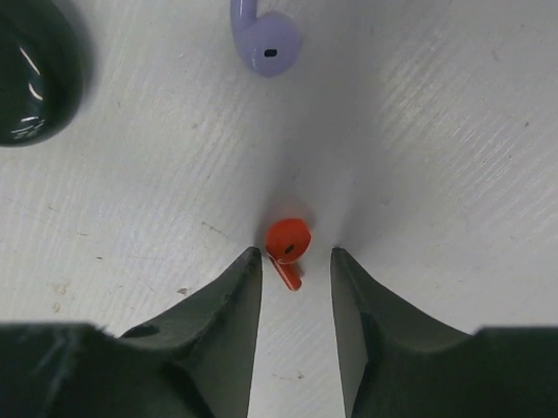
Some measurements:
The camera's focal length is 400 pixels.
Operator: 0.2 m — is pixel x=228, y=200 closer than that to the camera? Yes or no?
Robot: yes
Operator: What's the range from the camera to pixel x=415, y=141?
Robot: 12 cm
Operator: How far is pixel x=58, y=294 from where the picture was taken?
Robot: 18 cm
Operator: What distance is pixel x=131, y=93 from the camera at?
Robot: 12 cm
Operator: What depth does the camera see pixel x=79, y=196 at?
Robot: 15 cm
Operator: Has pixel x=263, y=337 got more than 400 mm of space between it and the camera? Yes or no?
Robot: no
